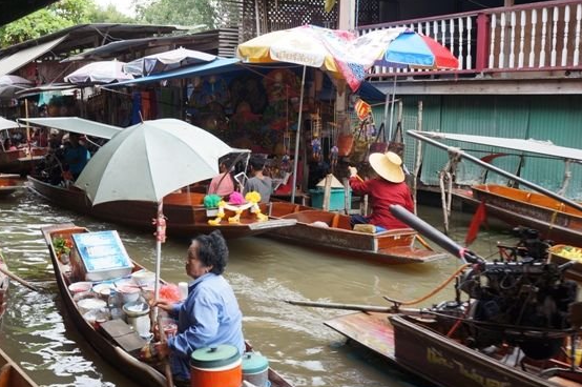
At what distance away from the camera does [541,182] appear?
38.9 feet

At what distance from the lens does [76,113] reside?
21.9m

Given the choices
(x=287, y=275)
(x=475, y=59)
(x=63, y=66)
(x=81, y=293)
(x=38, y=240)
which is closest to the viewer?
(x=81, y=293)

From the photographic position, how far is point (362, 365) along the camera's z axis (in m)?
5.91

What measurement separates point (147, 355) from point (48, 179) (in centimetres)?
1144

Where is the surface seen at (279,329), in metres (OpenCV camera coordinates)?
(-0.13, 1.53, 6.85)

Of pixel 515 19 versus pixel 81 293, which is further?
pixel 515 19

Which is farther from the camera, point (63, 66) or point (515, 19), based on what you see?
point (63, 66)

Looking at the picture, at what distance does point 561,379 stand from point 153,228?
7847 mm

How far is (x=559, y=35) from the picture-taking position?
10.8 metres

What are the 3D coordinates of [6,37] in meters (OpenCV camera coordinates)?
(-11.74, -6.45, 25.05)

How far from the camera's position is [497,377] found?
4.57 metres

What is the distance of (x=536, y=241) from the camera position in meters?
4.65

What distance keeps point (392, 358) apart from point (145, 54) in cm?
1493

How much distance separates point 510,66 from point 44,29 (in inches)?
780

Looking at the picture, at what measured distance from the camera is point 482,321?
4.87m

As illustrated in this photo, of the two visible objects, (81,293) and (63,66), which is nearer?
(81,293)

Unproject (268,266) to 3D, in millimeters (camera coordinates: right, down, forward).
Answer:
(-350, 1122, 9403)

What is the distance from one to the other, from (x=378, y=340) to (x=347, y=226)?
4.32 metres

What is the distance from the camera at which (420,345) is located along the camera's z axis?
5.22m

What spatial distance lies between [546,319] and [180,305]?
2780mm

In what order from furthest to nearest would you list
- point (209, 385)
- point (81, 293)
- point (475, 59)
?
point (475, 59) → point (81, 293) → point (209, 385)

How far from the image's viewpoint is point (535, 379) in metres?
4.32
